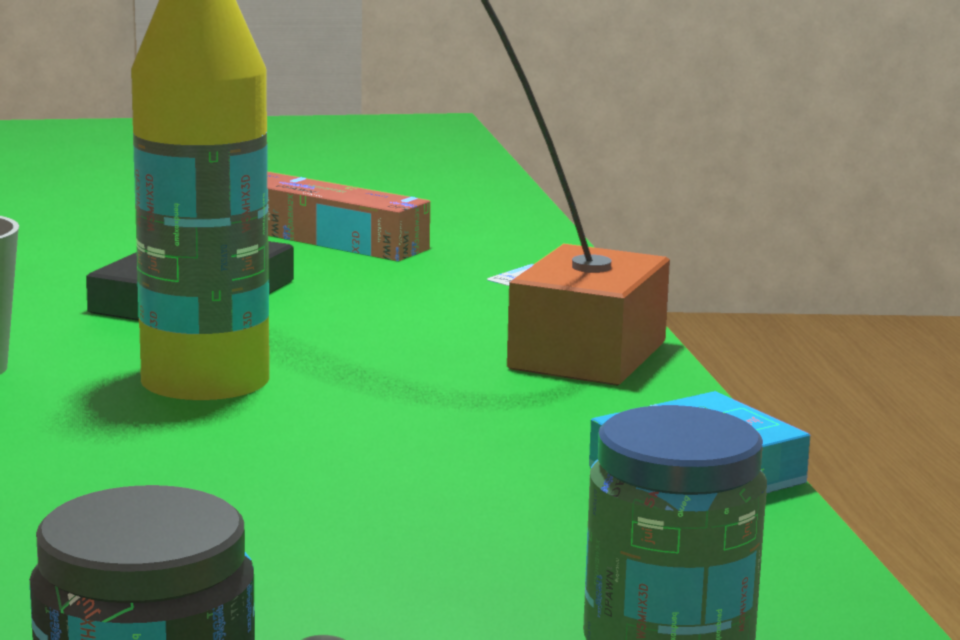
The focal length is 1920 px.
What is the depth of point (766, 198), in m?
4.018
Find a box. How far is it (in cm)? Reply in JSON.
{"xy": [347, 218], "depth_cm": 140.9}
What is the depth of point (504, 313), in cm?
128.2
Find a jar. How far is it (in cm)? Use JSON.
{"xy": [143, 568], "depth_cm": 65.6}
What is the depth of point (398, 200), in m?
1.413
